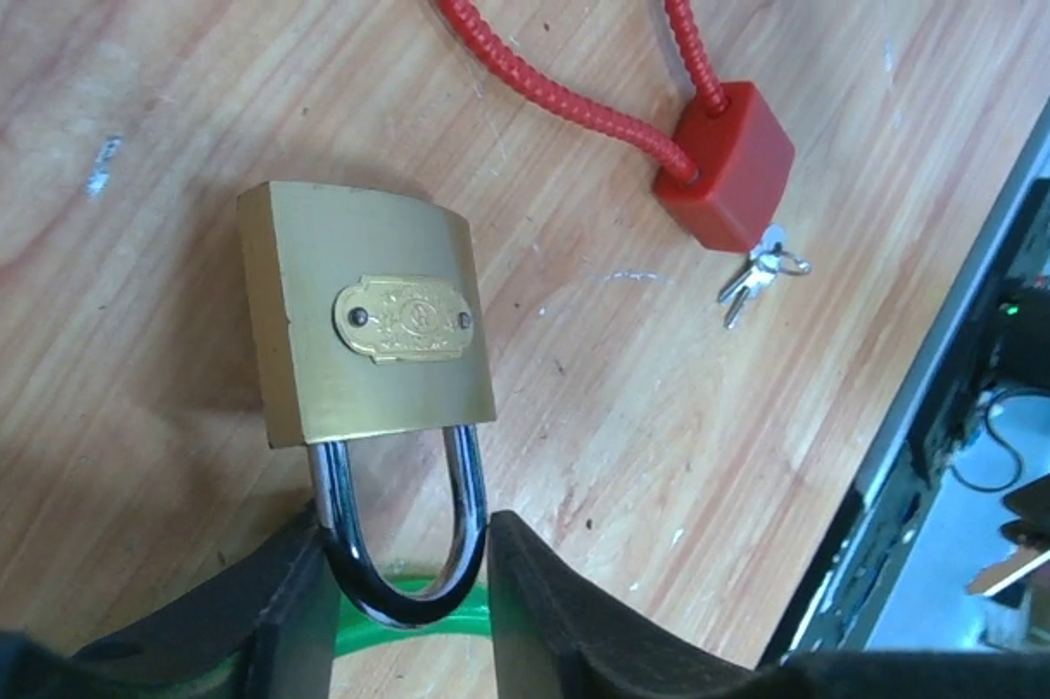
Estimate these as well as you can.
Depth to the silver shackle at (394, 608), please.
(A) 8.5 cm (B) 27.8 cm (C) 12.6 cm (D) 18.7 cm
(C) 12.6 cm
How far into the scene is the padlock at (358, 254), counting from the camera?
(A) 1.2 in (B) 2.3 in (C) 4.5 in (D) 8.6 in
(C) 4.5 in
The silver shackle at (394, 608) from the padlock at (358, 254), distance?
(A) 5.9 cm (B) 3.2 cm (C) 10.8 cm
(A) 5.9 cm
